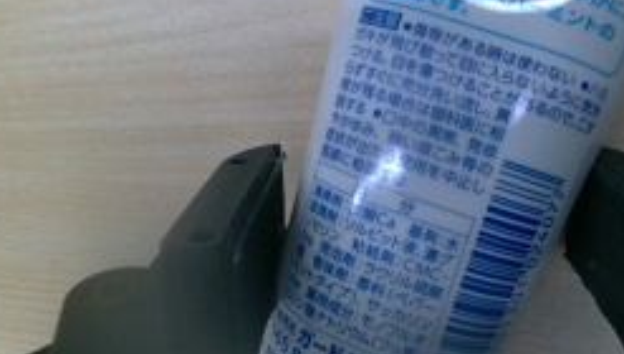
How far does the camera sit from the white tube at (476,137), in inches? 3.1
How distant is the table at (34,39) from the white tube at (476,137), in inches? 4.0
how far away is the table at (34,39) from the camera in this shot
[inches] 5.0
